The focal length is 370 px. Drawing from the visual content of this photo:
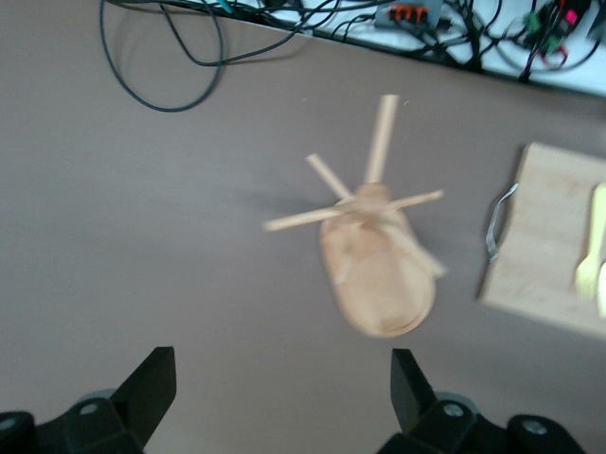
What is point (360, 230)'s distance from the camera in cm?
55.3

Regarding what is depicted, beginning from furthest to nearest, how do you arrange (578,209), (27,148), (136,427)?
(27,148) > (578,209) > (136,427)

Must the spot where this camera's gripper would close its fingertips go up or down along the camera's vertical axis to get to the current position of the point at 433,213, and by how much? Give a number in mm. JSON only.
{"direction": "up", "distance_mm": 89}

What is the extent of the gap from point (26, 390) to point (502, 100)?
890 millimetres

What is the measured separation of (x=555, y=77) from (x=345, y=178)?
347 mm

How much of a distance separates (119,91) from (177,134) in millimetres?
127

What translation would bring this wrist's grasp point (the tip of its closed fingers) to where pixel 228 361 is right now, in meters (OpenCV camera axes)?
(-0.111, 0.144, 0.412)

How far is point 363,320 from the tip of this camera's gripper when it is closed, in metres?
0.404

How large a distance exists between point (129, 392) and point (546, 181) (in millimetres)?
586

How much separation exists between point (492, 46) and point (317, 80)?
272 millimetres

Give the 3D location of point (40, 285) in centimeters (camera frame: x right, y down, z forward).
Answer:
(-44.4, 9.1, 60.8)

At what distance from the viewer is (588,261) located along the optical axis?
510mm

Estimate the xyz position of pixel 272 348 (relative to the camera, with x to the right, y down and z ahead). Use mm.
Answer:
(-53, 183, 570)

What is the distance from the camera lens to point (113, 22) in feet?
1.996

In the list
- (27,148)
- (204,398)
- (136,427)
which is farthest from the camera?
(27,148)

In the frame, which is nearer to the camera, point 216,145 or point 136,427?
point 136,427

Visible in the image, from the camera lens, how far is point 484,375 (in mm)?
540

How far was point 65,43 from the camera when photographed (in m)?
0.615

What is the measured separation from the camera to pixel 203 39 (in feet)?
1.947

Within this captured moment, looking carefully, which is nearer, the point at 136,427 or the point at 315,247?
the point at 136,427

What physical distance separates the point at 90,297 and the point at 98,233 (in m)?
0.107

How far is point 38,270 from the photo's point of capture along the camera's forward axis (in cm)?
60.9

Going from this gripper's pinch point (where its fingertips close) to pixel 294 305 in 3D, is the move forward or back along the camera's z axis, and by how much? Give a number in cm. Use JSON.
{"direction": "forward", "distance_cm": 40.5}

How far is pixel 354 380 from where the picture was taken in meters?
0.557

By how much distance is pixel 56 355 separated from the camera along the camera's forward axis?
60.2 centimetres

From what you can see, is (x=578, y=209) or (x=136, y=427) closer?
(x=136, y=427)

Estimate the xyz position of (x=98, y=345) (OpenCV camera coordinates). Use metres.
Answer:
(-0.341, 0.188, 0.596)
